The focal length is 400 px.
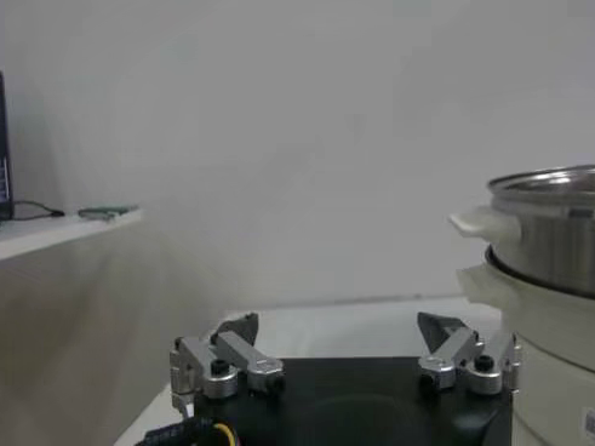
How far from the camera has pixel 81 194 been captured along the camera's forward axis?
779 mm

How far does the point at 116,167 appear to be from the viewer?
0.76 metres

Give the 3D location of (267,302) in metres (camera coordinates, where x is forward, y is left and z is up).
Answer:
(0.747, 0.055, -0.148)

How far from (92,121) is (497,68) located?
710 mm

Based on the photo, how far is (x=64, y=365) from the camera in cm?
84.8

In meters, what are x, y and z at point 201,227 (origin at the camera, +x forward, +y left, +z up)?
(0.747, 0.176, -0.008)

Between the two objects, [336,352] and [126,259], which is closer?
[336,352]

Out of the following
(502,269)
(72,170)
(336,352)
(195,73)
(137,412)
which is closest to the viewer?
(502,269)

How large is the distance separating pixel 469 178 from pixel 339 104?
250mm

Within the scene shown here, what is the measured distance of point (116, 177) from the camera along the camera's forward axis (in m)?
0.76

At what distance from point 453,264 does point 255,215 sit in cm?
36.2

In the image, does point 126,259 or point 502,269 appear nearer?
point 502,269

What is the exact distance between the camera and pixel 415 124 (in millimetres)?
652

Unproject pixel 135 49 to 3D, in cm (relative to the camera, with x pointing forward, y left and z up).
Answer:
(71.5, 28.5, 30.6)

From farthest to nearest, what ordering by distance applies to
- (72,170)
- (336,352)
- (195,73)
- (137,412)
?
1. (137,412)
2. (72,170)
3. (195,73)
4. (336,352)

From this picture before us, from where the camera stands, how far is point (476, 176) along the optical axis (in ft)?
2.12

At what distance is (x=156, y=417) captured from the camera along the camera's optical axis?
0.43 meters

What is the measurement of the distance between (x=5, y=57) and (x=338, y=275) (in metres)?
0.73

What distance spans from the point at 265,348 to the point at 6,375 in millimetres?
670

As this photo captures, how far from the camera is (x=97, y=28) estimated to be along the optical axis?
72.1 cm

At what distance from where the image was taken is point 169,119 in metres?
0.72

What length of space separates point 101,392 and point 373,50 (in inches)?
33.51

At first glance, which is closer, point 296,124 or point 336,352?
point 336,352
